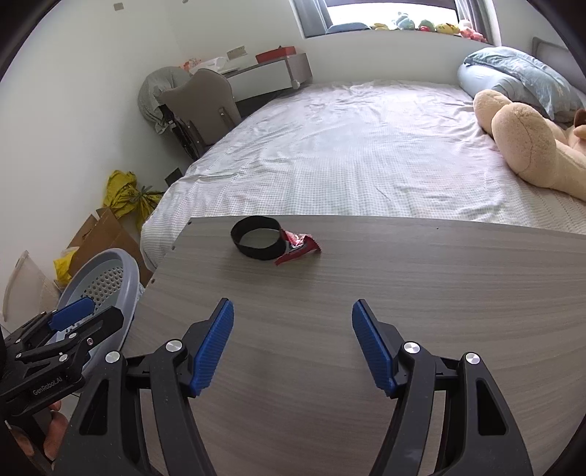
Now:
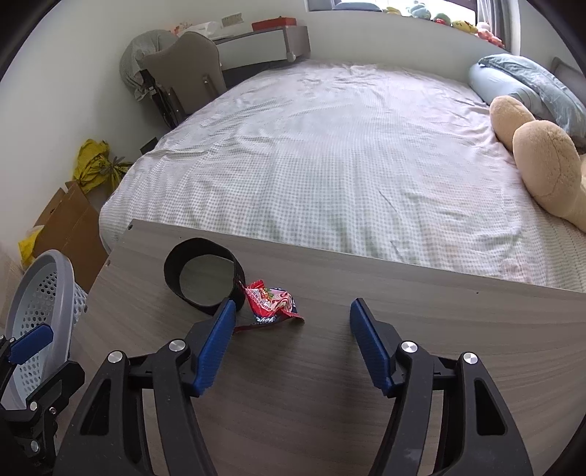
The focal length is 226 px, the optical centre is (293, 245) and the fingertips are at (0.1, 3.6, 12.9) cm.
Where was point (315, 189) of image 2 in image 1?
[327, 192]
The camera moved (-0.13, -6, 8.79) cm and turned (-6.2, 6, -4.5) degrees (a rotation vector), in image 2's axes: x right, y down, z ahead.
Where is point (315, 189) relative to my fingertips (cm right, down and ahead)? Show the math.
In image 1: (327, 192)
Lens distortion: small
Without the rotation = (327, 192) rotated by (6.2, -6, 4.5) degrees = (309, 168)
Parallax in y = 168 - 189 = -21 px
Pixels from centre = 168 - 245 = -77 px
Depth = (focal length · move down - pixels from centre · move ahead) / parallax = (226 · (-6) - (-77) · 8.79) / (-21) = (-1356 - (-676.83)) / (-21) = -679.17 / (-21) = 32.3 cm
Right of the camera ≈ 3.2 cm
Down from the camera ≈ -8.1 cm
Offset = (right, down, depth) - fingertips = (3.2, -8.1, 32.3) - (0.1, 3.6, 12.9) = (3.1, -11.7, 19.4) cm
Would the fingertips close on that exact spot? no
